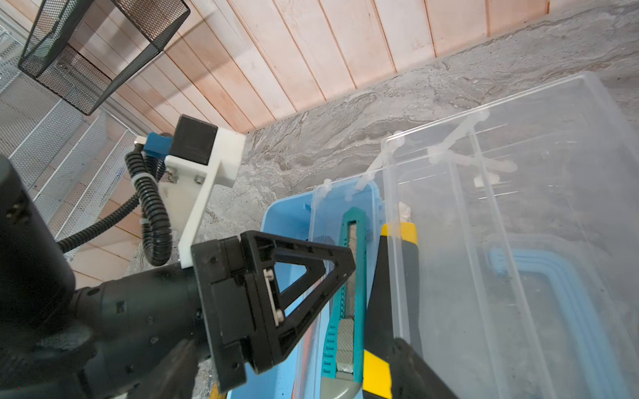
Taking the spot at pixel (17,351) as the reference, how far behind it is the spot at pixel (187,100) in depth?
Approx. 56.3 centimetres.

Taking the spot at pixel (554,336) as the reference, how far behind it is the spot at pixel (111,109) in depth?
Approx. 44.1 centimetres.

How far from the spot at pixel (257,285) is the spot at pixel (554,336)?
Approx. 23.7 centimetres.

The spot at pixel (43,290) is how far from the camera?
Approx. 9.1 centimetres.

What's the distance from my viewpoint to the spot at pixel (257,285)?
Approx. 13.3 centimetres.

